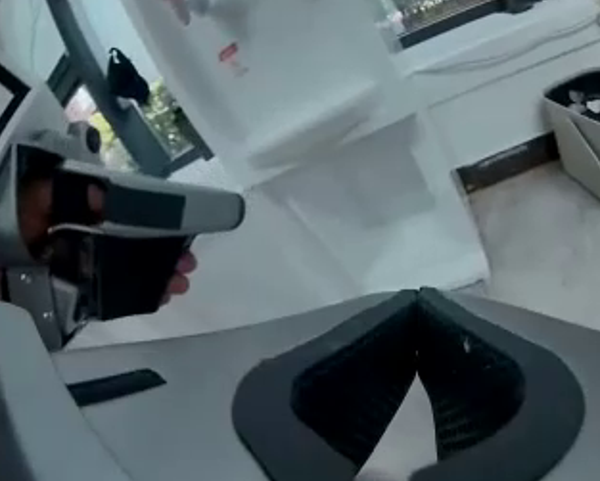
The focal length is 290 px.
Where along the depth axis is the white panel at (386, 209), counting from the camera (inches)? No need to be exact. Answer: Close to 19in.
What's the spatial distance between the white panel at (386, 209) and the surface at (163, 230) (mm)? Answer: About 403mm, straight-line.
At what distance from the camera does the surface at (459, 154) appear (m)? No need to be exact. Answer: Roughly 0.61m.
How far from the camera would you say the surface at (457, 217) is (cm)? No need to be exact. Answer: The surface at (457, 217) sits about 46cm away.
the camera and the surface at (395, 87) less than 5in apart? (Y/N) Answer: N
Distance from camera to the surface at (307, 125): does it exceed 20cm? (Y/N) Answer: Y
